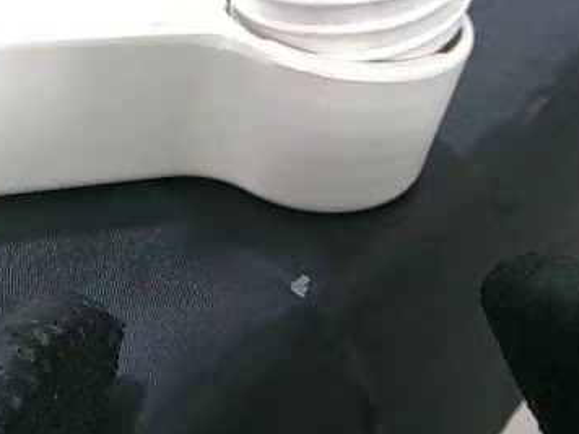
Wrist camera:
camera-to-spot at pixel <204, 194> distance: 0.160 m.
camera-to-spot at pixel <500, 221> distance: 0.198 m.
camera-to-spot at pixel <326, 31> distance: 0.132 m.
camera-to-spot at pixel <82, 160> distance: 0.145 m.
camera-to-spot at pixel <518, 319> distance: 0.095 m.
